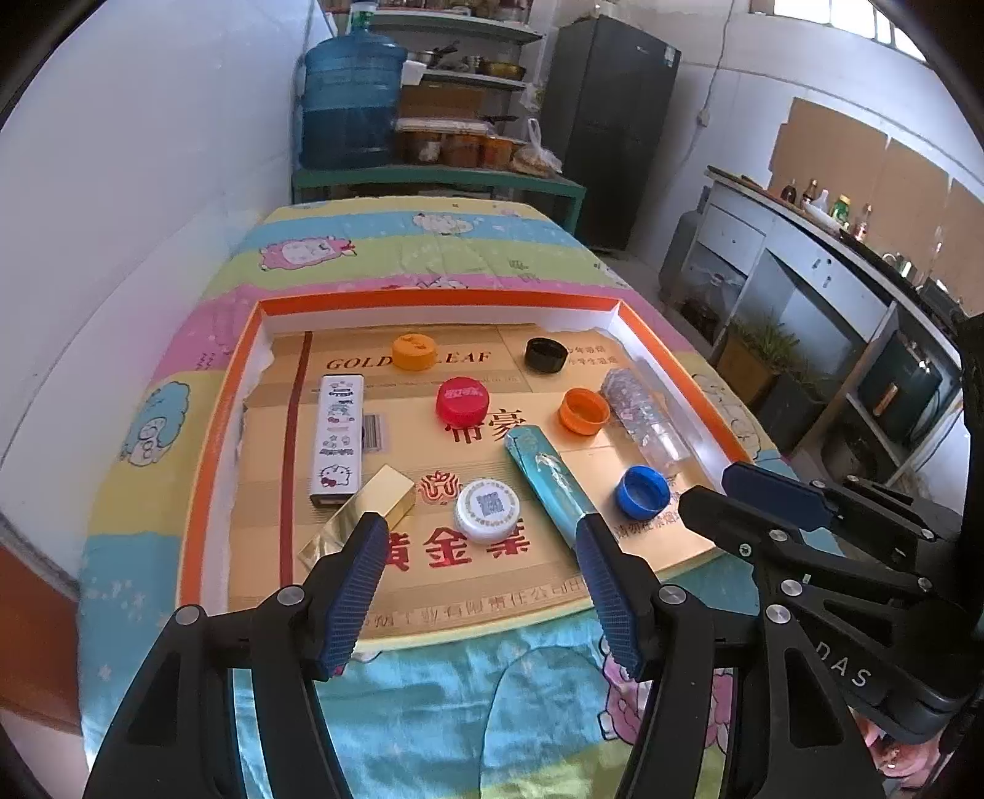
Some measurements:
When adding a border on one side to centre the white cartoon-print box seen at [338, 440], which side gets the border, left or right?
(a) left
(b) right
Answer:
a
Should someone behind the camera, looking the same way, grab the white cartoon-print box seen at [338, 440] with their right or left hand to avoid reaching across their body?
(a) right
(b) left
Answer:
b
